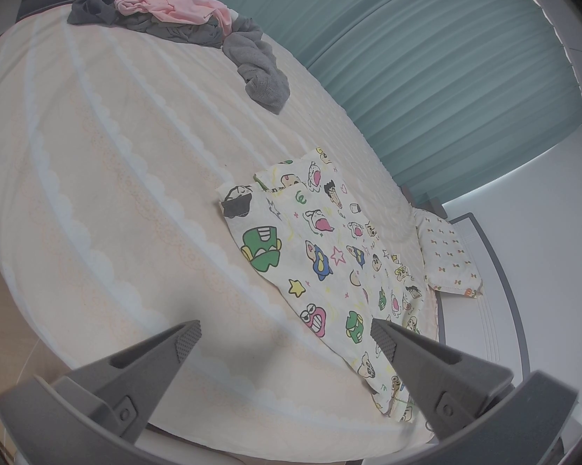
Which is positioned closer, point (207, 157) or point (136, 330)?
point (136, 330)

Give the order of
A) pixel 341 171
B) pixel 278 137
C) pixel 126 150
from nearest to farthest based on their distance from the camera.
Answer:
pixel 126 150
pixel 278 137
pixel 341 171

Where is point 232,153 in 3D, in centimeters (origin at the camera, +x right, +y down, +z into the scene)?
(-7.7, -10.5, 22.2)

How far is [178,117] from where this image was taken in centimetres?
18.0

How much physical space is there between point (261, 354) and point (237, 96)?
1.314 feet

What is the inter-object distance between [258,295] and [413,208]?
1.429 m

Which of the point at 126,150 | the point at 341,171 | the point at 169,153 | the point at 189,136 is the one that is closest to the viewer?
the point at 126,150

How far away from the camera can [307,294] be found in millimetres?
199

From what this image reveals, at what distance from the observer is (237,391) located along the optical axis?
0.387ft

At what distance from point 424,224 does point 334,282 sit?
1.178m

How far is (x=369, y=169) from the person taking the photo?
2.480 ft

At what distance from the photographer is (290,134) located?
0.348 metres

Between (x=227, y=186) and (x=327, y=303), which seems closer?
(x=227, y=186)

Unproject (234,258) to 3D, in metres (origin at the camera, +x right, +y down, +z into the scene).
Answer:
(-0.055, 0.025, 0.169)

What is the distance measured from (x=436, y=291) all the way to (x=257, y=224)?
4.309 feet

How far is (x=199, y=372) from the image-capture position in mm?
107

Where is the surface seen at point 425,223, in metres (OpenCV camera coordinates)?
(0.907, -0.062, 1.064)

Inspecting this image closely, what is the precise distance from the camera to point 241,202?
16.2cm

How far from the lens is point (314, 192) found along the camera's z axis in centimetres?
31.5

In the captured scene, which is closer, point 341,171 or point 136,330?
point 136,330

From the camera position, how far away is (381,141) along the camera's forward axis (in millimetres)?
1348

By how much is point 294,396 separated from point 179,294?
0.153 m

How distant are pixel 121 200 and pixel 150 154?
0.059 metres
